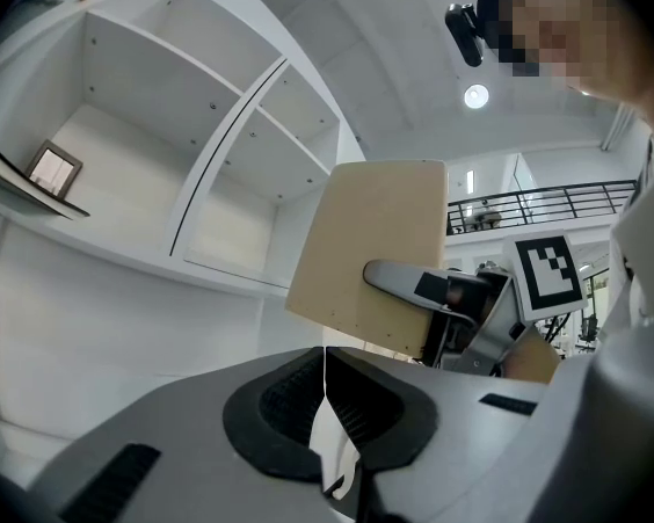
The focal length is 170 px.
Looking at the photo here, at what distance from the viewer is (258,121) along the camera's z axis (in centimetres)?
27.9

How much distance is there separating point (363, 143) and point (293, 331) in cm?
513.8

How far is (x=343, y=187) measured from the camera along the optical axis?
0.214 metres

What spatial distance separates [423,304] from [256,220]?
1.672ft

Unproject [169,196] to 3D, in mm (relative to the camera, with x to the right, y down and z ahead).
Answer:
(-379, -157, 322)

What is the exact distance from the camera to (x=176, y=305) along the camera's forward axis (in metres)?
0.320

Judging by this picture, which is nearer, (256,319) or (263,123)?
(263,123)

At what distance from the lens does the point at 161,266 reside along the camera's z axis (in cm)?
14.7

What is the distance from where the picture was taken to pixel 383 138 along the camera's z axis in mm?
3989

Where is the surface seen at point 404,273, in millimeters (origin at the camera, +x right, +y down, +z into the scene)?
(66, 10, 142)

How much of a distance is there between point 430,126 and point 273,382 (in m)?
5.272

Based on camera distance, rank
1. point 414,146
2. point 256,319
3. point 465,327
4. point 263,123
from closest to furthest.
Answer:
1. point 465,327
2. point 263,123
3. point 256,319
4. point 414,146

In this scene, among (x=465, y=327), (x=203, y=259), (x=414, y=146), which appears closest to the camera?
(x=465, y=327)

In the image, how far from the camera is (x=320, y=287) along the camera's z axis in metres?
0.197

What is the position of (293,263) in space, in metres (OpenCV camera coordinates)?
(-0.084, 0.006, 0.437)

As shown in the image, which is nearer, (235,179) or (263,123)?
(263,123)

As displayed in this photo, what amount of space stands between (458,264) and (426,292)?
3.705 m

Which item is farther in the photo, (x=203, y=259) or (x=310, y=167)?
(x=310, y=167)

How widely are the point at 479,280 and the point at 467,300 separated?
18 millimetres

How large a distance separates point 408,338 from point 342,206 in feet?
0.525

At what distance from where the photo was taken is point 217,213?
0.416 metres

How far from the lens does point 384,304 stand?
0.162 metres

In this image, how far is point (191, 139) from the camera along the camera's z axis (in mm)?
308
